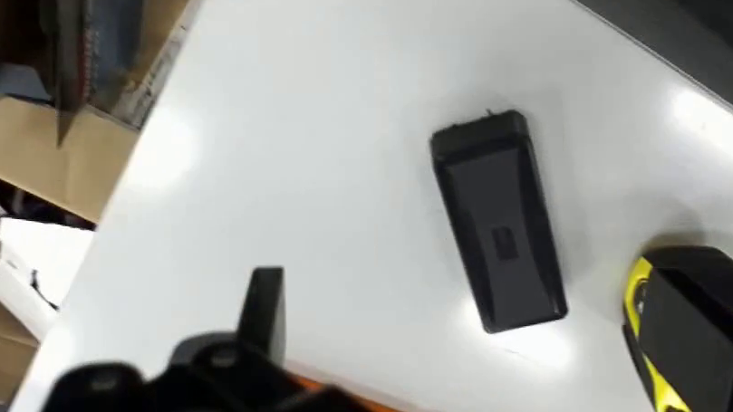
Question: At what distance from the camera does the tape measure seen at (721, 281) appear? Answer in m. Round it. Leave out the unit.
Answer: 0.34

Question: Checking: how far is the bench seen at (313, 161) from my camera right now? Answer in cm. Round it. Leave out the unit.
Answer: 36

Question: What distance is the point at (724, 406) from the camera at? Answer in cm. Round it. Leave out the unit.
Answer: 13

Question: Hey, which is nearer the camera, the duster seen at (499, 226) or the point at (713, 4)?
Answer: duster seen at (499, 226)

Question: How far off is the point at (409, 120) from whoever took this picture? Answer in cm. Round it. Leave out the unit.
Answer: 34

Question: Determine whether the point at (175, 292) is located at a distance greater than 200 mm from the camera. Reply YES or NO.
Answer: YES

